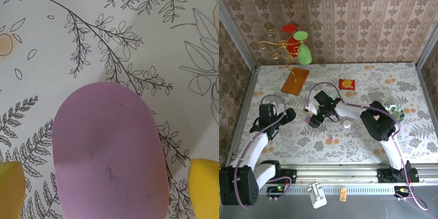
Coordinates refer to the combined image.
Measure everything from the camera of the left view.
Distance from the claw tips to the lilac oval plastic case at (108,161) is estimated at 0.3 inches.
